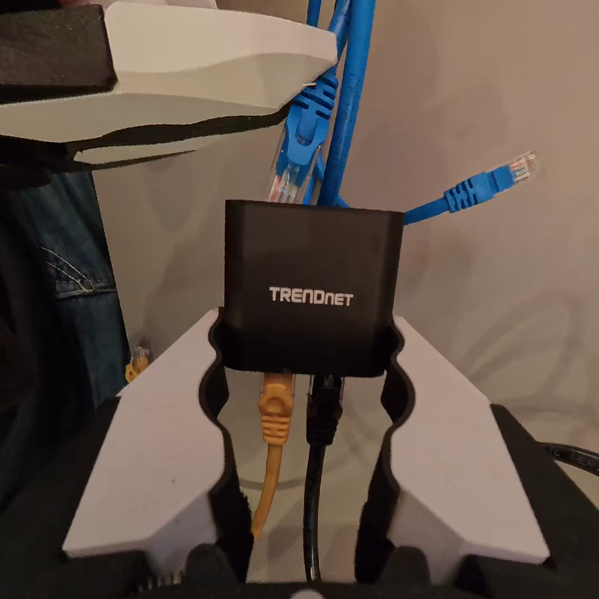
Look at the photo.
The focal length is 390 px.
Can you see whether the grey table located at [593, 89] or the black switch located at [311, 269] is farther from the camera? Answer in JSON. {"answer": "grey table"}
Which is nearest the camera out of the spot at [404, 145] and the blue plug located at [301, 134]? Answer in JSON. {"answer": "blue plug located at [301, 134]"}
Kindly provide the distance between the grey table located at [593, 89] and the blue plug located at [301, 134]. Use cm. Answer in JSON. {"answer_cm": 19}
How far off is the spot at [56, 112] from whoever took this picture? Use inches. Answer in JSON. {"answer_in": 4}
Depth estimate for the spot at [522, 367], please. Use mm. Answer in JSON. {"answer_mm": 211}
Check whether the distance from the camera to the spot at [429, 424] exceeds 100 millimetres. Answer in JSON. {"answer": false}
